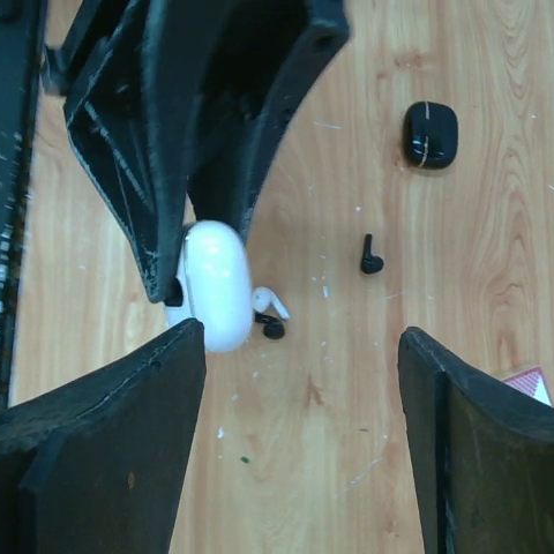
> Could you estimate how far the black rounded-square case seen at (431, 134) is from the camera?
Roughly 38.2 centimetres.
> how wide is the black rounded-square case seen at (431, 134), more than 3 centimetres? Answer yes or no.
Yes
